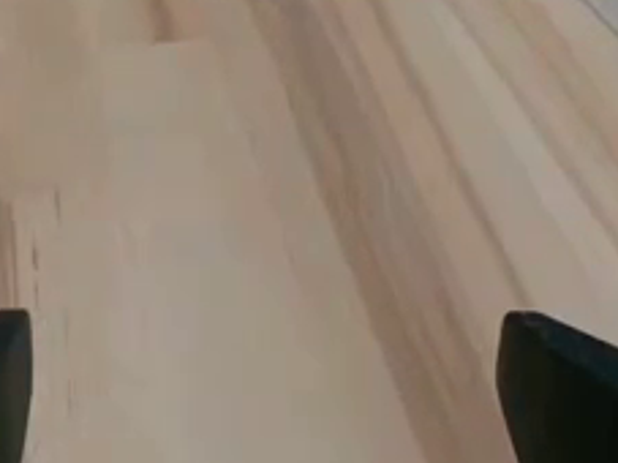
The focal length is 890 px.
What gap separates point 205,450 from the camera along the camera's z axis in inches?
10.12

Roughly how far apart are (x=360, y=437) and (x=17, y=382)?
0.18m

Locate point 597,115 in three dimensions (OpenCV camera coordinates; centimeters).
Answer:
(10.6, -4.4, 34.4)

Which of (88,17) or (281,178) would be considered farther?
(88,17)

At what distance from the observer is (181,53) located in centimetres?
35.2

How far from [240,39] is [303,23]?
0.03 m

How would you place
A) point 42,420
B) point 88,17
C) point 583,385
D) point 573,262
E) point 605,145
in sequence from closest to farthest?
point 583,385, point 42,420, point 573,262, point 605,145, point 88,17

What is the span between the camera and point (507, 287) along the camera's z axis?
0.30m

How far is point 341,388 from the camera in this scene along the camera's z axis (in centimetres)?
27.2

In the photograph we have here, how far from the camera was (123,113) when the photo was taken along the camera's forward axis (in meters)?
0.33

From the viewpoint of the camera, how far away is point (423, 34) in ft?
1.20

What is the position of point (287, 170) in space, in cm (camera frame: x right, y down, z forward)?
(-0.9, -2.2, 32.0)

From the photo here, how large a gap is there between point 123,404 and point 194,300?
0.04 meters

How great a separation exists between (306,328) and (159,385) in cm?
5.0

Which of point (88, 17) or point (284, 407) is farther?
point (88, 17)

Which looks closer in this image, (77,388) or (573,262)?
(77,388)

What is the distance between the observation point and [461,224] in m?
0.31

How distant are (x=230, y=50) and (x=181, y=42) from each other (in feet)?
0.07

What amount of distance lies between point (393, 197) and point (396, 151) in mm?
21

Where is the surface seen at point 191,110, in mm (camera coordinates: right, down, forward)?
(-45, -46, 334)

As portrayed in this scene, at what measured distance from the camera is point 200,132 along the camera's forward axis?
0.33 m

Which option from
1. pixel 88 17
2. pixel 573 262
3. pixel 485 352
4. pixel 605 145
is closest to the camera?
pixel 485 352

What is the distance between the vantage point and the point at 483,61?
35.8cm
